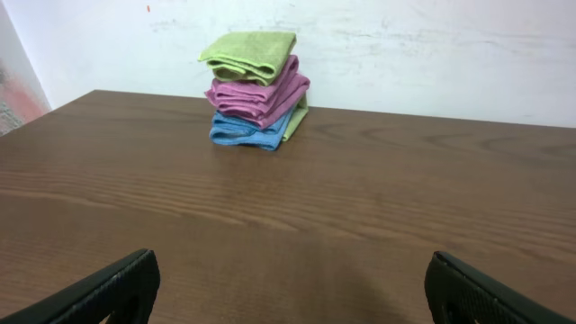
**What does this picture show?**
It shows a stack of folded cloths in green, purple and blue near the far edge of a brown wooden table.

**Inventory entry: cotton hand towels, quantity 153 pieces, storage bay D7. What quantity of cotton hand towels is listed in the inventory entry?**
153 pieces

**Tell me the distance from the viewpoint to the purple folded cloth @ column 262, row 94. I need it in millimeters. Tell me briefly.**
The camera is 423 millimetres from the purple folded cloth @ column 262, row 94.

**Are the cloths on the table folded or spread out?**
They are folded and stacked in a pile.

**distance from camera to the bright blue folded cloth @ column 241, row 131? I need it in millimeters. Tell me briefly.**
Approximately 459 millimetres.

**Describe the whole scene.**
A brown wood-grain tabletop fills most of the view, with a small pile of colourful folded cloths near its back edge. Behind the table is a white wall or panel with a few marks on it. Two dark gripper fingers reach in from the lower left and lower right.

